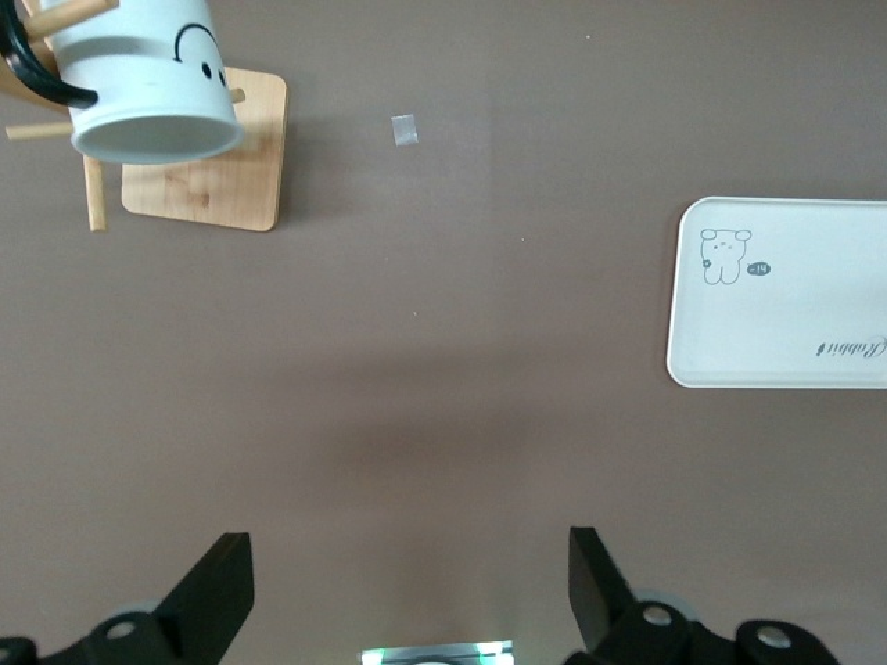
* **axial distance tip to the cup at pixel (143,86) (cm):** 13.3
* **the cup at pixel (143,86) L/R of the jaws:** left
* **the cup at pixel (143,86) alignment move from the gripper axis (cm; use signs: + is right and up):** [-15.1, 18.5]
